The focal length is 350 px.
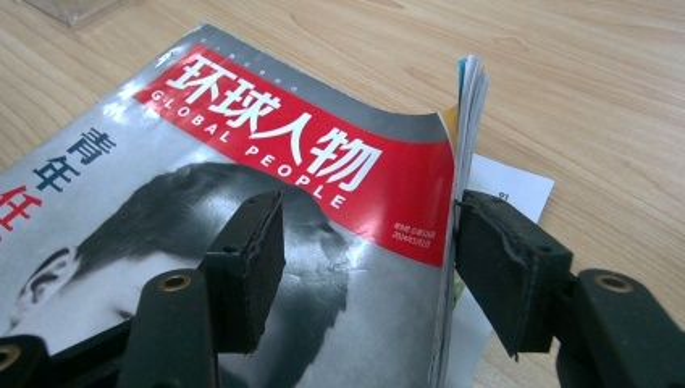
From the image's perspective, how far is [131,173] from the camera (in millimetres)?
162

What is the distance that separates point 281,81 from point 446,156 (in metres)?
0.10

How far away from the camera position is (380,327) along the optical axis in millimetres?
131

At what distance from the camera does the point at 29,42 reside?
0.23 meters

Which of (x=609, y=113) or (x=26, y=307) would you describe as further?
(x=609, y=113)

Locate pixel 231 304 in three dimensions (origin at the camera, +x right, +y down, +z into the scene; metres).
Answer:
(-0.022, 0.022, 0.070)

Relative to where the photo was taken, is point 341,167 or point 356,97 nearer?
point 341,167

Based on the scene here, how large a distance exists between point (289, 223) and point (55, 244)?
0.10m

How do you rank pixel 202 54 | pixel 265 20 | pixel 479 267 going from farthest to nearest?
pixel 265 20 > pixel 202 54 > pixel 479 267

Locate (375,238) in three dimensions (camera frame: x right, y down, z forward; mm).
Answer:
(14, 19, 149)

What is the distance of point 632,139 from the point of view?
0.562ft

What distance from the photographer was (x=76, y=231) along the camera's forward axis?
0.477 ft

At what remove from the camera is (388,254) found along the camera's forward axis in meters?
0.14

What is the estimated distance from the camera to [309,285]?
13.7 centimetres

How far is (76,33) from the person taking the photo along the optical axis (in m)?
0.23

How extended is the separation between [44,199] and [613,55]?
307 mm

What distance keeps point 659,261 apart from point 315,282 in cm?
13.8
